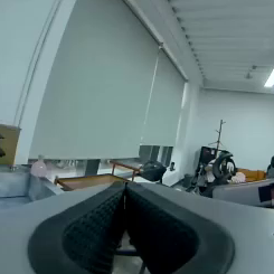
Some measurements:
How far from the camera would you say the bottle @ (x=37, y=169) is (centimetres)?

77.2 cm or so.

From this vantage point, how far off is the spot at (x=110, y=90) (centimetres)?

170.1 cm or so.

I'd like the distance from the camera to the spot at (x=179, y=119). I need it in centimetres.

Around 401.8 cm.

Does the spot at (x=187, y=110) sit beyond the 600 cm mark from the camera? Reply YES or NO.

NO

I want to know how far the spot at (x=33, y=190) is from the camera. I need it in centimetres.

The spot at (x=33, y=190) sits about 76.9 cm away.

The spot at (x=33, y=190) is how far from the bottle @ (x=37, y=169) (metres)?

Looks like 0.114 m.

